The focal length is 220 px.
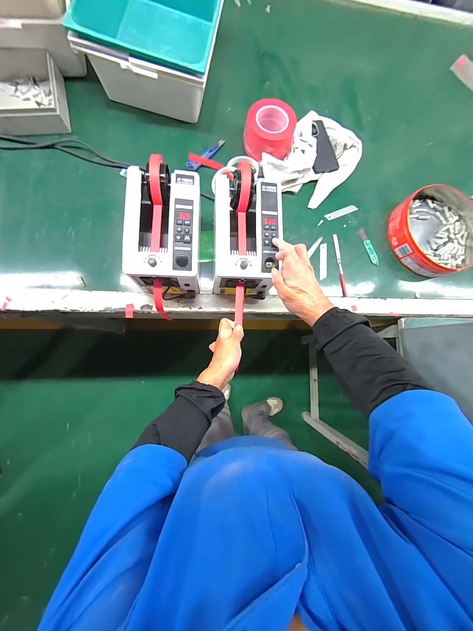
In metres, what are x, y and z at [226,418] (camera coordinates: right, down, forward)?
(-0.048, 0.473, 1.027)

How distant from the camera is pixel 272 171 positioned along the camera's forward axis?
594 millimetres

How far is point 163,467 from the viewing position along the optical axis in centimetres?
30.1

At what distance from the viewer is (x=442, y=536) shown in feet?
0.581

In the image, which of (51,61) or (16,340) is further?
(16,340)

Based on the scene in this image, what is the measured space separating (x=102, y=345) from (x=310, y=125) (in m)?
1.272

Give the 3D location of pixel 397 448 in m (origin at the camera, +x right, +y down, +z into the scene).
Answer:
(0.177, 0.146, 0.246)

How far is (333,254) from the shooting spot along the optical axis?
24.18 inches

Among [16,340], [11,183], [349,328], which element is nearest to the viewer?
[349,328]

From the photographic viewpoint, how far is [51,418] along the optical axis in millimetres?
1090

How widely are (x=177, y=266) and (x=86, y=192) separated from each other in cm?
34.7

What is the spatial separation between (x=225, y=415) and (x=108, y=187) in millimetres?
969

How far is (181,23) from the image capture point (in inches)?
24.82

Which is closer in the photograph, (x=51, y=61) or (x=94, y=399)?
(x=51, y=61)

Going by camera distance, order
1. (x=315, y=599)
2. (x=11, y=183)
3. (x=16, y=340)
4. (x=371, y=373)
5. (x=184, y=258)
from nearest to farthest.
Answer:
(x=315, y=599) → (x=371, y=373) → (x=184, y=258) → (x=11, y=183) → (x=16, y=340)

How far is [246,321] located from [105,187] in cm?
86.1

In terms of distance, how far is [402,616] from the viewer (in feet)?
0.491

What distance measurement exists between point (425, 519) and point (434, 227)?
0.764 m

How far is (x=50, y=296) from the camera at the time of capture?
498mm

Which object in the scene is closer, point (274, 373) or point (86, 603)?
point (86, 603)

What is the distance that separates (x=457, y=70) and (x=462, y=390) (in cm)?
106.2

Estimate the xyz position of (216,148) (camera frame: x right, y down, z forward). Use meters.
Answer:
(-0.055, -0.453, 0.610)

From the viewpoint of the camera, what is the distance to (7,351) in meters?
1.114
